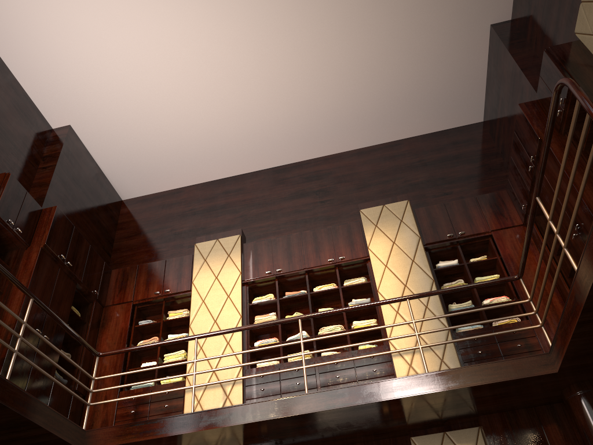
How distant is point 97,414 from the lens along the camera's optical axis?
527 cm

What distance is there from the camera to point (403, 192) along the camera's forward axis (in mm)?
6750

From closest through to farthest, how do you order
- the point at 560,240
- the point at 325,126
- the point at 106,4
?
the point at 560,240
the point at 106,4
the point at 325,126

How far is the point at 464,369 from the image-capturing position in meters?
3.96

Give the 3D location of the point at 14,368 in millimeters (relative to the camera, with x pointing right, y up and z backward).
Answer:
(-2472, -1278, -4507)

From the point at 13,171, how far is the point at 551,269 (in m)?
5.87

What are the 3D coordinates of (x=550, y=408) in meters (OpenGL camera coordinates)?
(2.10, -1.54, -4.26)

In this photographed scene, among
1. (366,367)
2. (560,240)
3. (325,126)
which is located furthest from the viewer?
(325,126)

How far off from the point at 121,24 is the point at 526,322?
5.34 meters

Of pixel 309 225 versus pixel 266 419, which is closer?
pixel 266 419

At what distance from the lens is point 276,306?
5.91 m

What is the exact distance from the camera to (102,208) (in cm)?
717

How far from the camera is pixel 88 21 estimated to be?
18.9 ft

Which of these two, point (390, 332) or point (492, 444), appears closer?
point (492, 444)

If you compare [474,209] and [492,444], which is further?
[474,209]

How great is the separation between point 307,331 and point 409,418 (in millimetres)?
1734

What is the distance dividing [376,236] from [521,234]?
1553 millimetres

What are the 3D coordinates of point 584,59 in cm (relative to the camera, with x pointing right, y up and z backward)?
(248, 140, -442)

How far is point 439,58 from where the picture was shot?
6464 millimetres

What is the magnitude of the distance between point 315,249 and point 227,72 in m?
2.46

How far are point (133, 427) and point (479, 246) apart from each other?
4012 millimetres

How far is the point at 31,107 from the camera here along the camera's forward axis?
252 inches

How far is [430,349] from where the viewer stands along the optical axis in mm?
4905
